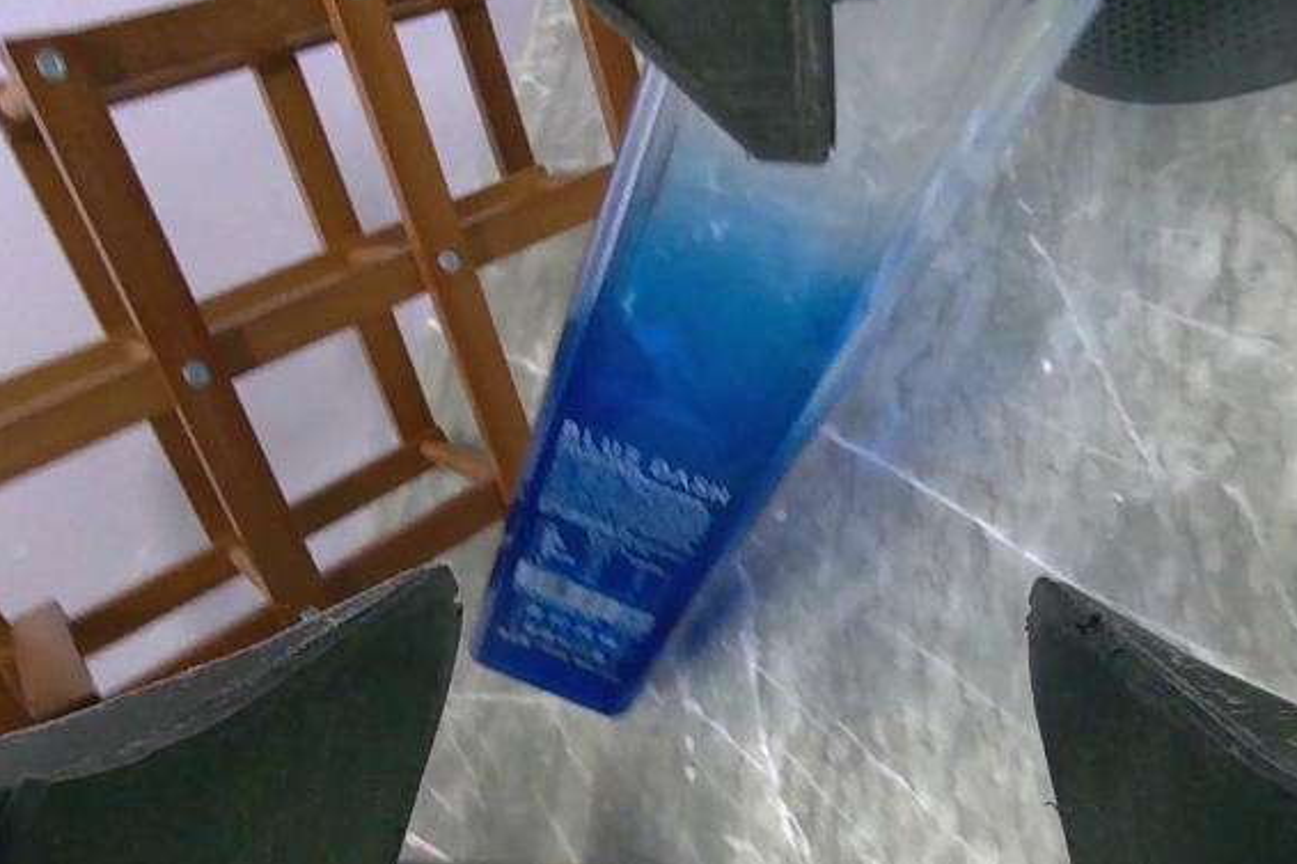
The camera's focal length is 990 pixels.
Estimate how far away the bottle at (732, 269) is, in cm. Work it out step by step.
Physical size: about 5.9 cm
Endpoints: (610, 187), (859, 355)
Apparent size = sqrt((859 - 610)^2 + (355 - 187)^2) = 300 px
Depth = focal length * physical size / apparent size = 990 * 5.9 / 300 = 19.5 cm
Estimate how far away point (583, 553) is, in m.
0.269
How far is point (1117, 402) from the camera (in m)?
0.268
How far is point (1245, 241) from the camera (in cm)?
25.6
